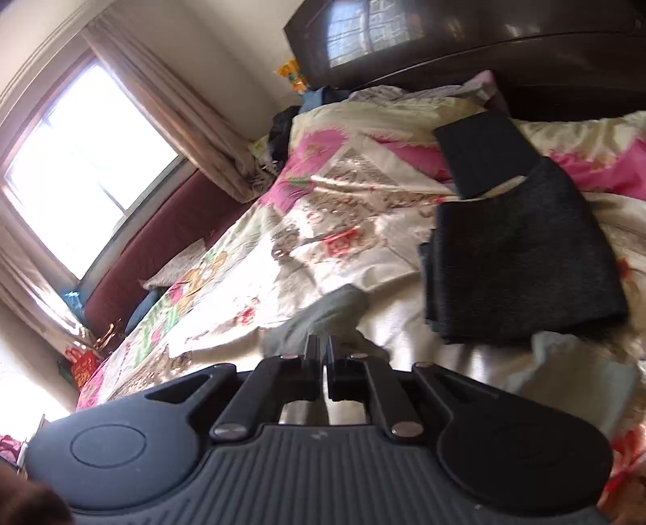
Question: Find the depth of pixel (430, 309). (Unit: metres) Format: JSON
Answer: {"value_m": 0.31}

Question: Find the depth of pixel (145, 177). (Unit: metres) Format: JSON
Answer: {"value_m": 2.07}

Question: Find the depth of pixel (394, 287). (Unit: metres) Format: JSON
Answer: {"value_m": 0.41}

